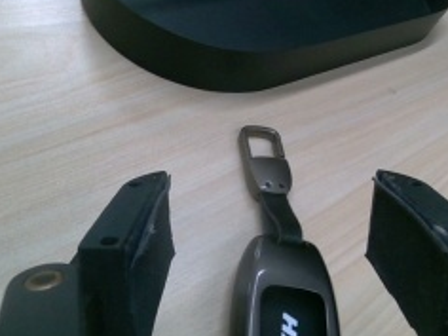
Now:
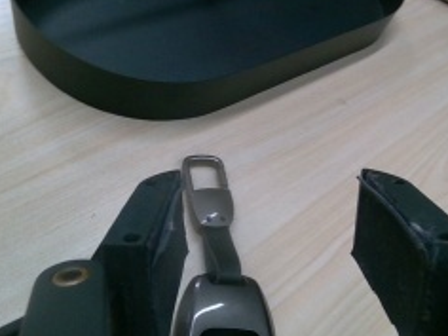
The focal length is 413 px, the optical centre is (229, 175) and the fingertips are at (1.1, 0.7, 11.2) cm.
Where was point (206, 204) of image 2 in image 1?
[264, 171]
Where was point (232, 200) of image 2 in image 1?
[289, 170]
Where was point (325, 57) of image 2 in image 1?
[375, 48]
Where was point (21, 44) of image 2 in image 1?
[86, 8]
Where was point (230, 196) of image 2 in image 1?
[288, 166]
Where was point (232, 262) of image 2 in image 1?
[293, 226]
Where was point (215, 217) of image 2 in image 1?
[274, 184]
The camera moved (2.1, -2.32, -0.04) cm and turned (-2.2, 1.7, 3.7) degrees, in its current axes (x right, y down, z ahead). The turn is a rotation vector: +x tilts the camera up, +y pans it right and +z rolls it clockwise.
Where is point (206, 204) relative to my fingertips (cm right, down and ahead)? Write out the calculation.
Match in image 1: (264, 171)
Lens distortion: small
Corrected for the turn = (264, 171) rotated by (2.2, -1.7, -3.7) degrees = (251, 153)
Disparity in y = 153 − 204 = -51 px
Pixels from centre = 153 − 175 = -22 px
Depth = (focal length × move down − pixels from centre × move ahead) / disparity = (413 × (-2.32) − (-22) × (-0.04)) / (-51) = (-958.16 − 0.88) / (-51) = -959.04 / (-51) = 18.8 cm
Right of the camera = (x − centre x) × depth / focal length = (206 − 229) × 18.8 / 413 = -1.0 cm
Down from the camera = (y − centre y) × depth / focal length = (204 − 175) × 18.8 / 413 = 1.3 cm
From the fingertips = (right, down, depth) − fingertips = (-1.0, 1.3, 18.8) − (1.1, 0.7, 11.2) = (-2.1, 0.6, 7.6) cm
Would closing now pinch that exact spot? no
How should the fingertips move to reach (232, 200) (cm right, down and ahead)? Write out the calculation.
Match in image 1: (289, 170)
Lens distortion: small
Corrected for the turn = (289, 170) rotated by (2.2, -1.7, -3.7) degrees = (276, 151)
Disparity in y = 151 − 200 = -49 px
Pixels from centre = 151 − 175 = -24 px
Depth = (focal length × move down − pixels from centre × move ahead) / disparity = (413 × (-2.32) − (-24) × (-0.04)) / (-49) = (-958.16 − 0.96) / (-49) = -959.12 / (-49) = 19.6 cm
Right of the camera = (x − centre x) × depth / focal length = (232 − 229) × 19.6 / 413 = 0.1 cm
Down from the camera = (y − centre y) × depth / focal length = (200 − 175) × 19.6 / 413 = 1.2 cm
From the fingertips = (right, down, depth) − fingertips = (0.1, 1.2, 19.6) − (1.1, 0.7, 11.2) = (-1.0, 0.5, 8.4) cm
Would closing now pinch that exact spot? no
